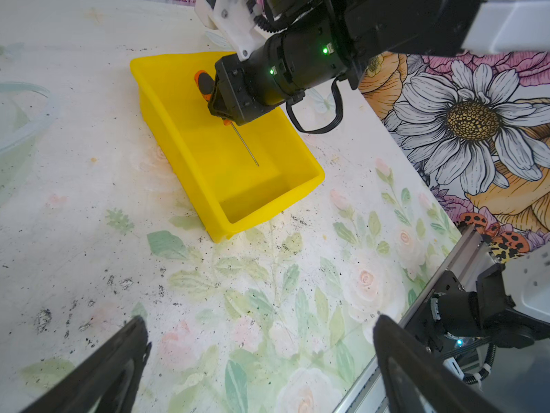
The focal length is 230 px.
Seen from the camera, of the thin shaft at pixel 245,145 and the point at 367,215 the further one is the point at 367,215.
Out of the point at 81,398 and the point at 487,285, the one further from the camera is the point at 487,285.
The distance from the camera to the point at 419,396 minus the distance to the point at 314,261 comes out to -28 cm.
